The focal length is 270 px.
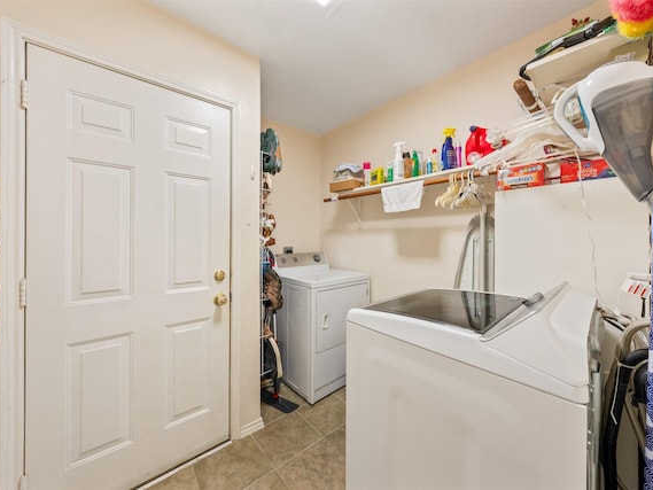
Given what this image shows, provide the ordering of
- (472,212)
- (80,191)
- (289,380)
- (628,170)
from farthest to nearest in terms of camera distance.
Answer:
1. (289,380)
2. (472,212)
3. (80,191)
4. (628,170)

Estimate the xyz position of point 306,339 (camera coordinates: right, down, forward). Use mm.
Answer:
(-149, 757, 2173)

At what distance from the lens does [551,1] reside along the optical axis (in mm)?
1397

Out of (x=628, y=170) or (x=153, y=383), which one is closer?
(x=628, y=170)

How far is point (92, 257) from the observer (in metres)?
1.33

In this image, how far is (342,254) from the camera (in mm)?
2893

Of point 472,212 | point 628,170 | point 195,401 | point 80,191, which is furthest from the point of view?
point 472,212

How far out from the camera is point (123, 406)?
4.62ft

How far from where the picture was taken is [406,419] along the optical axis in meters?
0.83

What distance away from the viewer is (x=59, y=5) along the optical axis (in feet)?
4.05

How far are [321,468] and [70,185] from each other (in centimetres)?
195

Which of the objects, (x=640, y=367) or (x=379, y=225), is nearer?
(x=640, y=367)

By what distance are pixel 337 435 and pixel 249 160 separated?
1930 millimetres

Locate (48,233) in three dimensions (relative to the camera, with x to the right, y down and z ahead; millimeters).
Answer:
(-1226, -51, 1227)

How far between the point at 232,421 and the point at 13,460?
95 centimetres

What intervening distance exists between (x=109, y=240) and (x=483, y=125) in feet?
7.78

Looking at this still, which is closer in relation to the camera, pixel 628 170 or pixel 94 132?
pixel 628 170

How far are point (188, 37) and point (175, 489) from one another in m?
2.48

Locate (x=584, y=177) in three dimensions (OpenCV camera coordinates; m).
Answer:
(1.12, -0.29, 1.14)

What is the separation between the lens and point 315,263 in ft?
9.68

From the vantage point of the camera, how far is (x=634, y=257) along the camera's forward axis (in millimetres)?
1022

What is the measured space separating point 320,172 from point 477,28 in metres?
1.93

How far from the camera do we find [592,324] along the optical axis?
0.77 meters
